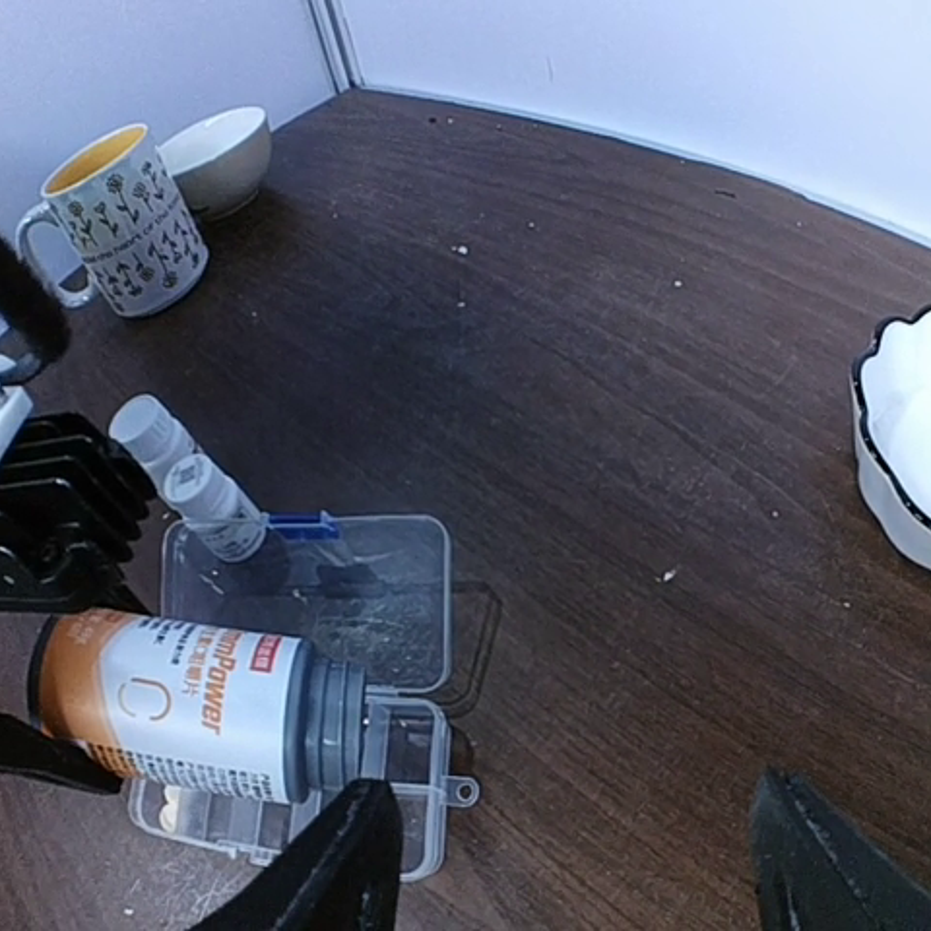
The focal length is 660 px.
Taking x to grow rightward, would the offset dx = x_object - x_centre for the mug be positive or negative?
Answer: Negative
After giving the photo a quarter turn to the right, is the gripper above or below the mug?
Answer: Below
